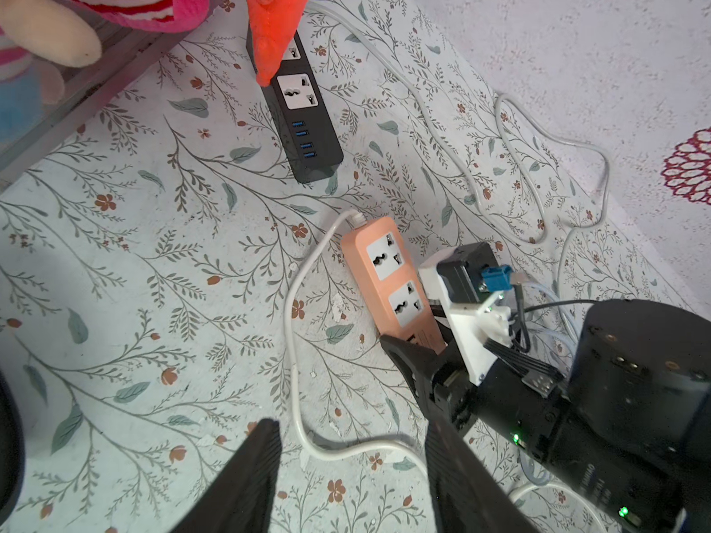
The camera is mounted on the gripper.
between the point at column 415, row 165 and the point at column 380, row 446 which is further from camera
the point at column 415, row 165
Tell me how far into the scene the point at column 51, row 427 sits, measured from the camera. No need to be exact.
~21 centimeters
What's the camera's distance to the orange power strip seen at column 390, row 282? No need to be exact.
~28 centimeters
